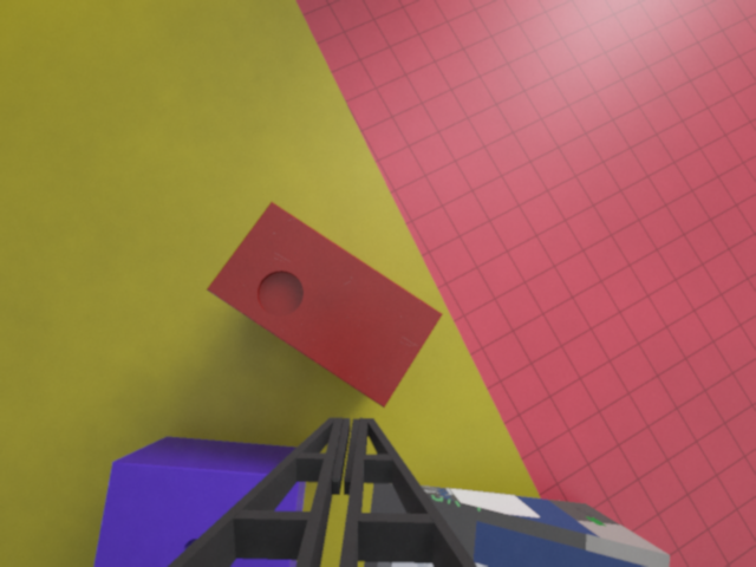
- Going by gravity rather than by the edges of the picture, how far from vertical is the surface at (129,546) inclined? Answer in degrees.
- 90°
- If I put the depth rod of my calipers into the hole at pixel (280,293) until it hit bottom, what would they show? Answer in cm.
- 0.4 centimeters
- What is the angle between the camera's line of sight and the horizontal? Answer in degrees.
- 80°
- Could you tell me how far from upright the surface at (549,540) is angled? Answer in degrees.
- 61°
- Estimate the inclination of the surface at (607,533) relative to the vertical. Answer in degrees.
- 0°
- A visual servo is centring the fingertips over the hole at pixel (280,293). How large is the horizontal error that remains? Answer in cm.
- 4.9 centimeters
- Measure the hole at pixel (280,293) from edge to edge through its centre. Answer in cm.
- 1.7 centimeters
